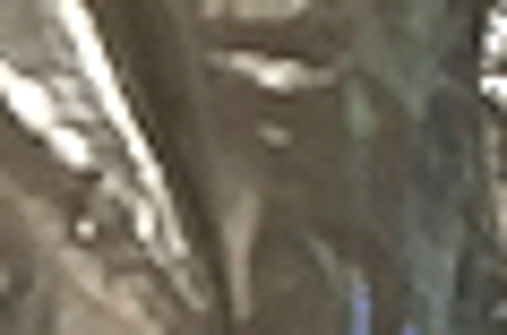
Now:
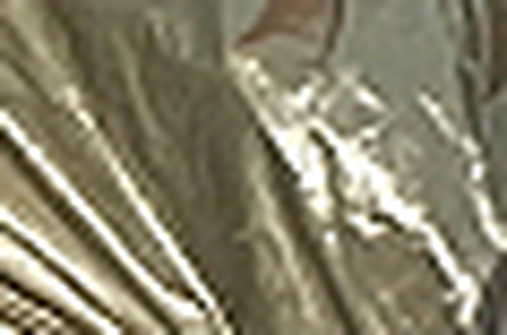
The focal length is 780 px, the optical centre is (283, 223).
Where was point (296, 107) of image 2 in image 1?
out of view
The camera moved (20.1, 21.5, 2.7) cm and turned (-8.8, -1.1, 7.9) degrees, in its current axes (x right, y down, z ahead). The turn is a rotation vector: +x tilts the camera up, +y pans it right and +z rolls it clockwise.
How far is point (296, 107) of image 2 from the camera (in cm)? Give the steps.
Same point in image 1: out of view, so can't triangulate
Depth ≈ 12.5 cm
